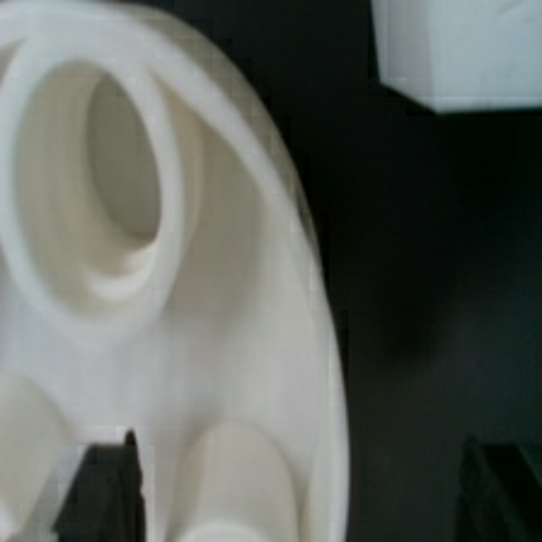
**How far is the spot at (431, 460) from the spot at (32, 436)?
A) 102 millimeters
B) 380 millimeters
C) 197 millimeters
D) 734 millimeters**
A

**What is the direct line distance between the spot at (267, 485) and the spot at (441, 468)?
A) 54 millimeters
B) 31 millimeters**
A

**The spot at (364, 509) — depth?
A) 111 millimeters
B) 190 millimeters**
A

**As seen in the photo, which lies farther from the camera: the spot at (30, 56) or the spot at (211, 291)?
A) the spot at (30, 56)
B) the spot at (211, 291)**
B

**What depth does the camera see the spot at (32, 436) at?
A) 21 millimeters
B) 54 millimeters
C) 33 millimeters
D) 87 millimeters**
D

